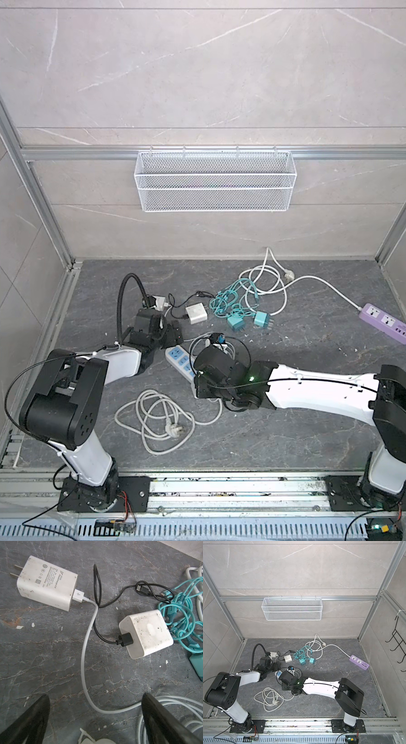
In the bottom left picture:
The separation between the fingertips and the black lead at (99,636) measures 3.1 inches.
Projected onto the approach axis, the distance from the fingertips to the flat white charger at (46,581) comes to 3.3 inches.
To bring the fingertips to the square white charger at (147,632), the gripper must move 2.7 inches right, 1.0 inches up and 2.9 inches forward.
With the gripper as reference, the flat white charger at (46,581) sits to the left.
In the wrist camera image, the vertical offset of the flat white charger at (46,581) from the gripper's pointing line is 3.2 inches up.
